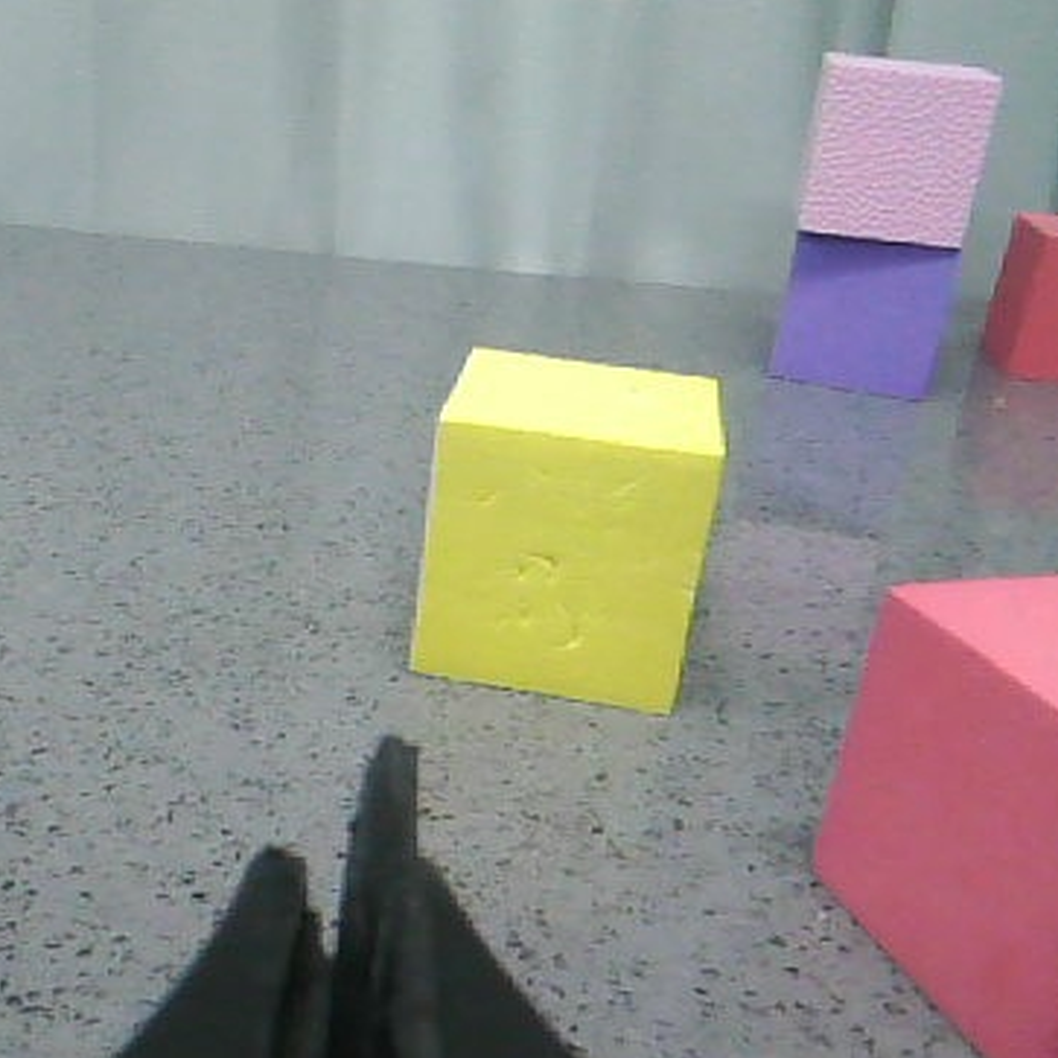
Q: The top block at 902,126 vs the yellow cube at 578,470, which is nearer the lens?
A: The yellow cube sits closer.
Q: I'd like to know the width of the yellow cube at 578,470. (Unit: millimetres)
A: I'd estimate 59 millimetres.
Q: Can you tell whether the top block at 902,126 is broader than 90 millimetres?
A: no
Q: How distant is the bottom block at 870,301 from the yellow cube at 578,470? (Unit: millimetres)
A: roughly 315 millimetres
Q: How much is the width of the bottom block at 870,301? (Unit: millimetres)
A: Approximately 61 millimetres.
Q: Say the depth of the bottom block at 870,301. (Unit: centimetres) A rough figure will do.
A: Looks like 56 centimetres.
